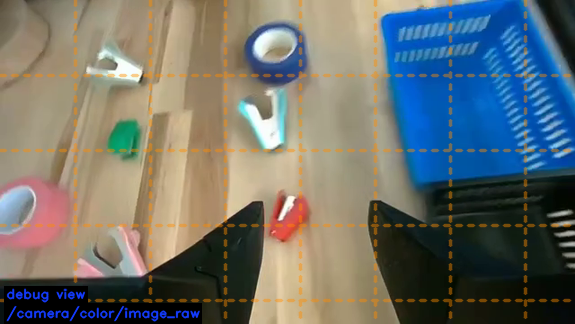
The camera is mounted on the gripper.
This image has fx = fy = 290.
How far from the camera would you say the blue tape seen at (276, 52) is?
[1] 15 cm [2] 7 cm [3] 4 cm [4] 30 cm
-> 4
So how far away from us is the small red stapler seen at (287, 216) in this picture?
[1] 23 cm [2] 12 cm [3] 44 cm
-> 1
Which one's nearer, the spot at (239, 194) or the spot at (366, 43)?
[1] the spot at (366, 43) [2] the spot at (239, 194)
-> 2
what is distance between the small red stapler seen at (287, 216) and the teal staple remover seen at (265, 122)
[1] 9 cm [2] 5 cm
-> 1
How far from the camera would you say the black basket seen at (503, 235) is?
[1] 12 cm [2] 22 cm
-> 2
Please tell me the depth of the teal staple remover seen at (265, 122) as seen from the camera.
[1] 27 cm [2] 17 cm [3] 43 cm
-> 1
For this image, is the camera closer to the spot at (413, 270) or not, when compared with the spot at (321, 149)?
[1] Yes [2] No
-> 1
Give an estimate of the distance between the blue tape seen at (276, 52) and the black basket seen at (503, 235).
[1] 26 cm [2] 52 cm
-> 1
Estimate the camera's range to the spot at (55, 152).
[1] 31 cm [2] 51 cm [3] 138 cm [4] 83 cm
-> 1
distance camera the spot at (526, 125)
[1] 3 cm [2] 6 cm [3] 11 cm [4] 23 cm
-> 4
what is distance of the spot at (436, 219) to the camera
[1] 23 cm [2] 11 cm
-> 1
